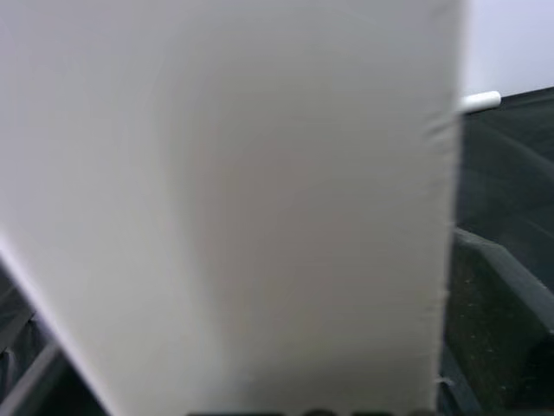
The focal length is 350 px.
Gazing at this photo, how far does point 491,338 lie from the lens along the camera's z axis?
0.064 m

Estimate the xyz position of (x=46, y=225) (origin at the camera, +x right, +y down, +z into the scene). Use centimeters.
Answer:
(-3.2, 0.3, 4.8)

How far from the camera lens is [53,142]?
0.140 ft

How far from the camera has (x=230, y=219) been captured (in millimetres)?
48

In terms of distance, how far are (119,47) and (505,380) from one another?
3.10 inches

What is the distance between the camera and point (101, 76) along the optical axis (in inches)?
1.57

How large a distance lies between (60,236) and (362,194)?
1.67 inches

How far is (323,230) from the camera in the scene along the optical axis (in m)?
0.050

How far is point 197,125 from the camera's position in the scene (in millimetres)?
43

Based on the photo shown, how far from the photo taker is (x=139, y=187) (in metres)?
0.045

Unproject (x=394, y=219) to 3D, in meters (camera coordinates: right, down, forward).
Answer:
(0.017, 0.002, 0.051)

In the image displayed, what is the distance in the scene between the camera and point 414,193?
0.049 meters

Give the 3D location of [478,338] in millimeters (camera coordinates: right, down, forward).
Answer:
(38, 25, 67)

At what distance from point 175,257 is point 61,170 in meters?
0.018

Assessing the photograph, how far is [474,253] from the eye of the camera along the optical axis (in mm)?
67

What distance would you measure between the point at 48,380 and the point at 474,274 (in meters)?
0.076
